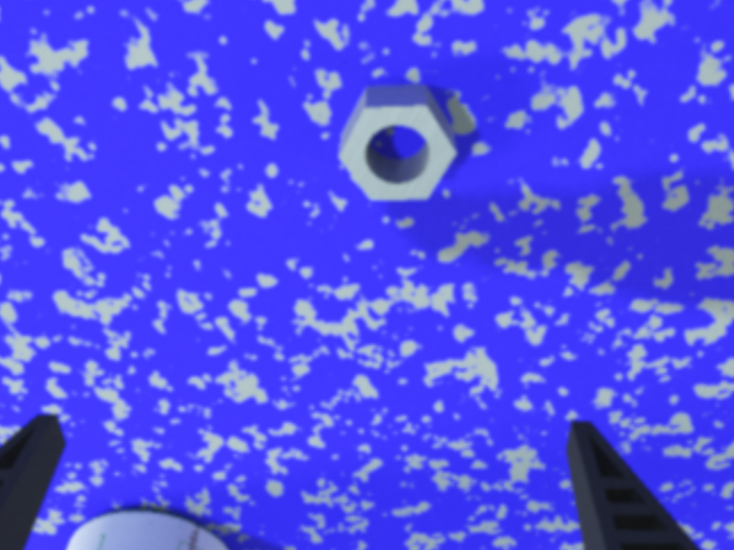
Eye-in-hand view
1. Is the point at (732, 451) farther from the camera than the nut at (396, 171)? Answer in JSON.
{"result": true}
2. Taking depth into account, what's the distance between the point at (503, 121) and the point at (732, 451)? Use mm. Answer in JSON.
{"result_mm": 156}
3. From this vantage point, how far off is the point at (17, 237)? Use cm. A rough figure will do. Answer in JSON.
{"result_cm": 24}
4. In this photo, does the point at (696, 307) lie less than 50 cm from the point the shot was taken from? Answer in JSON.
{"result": true}
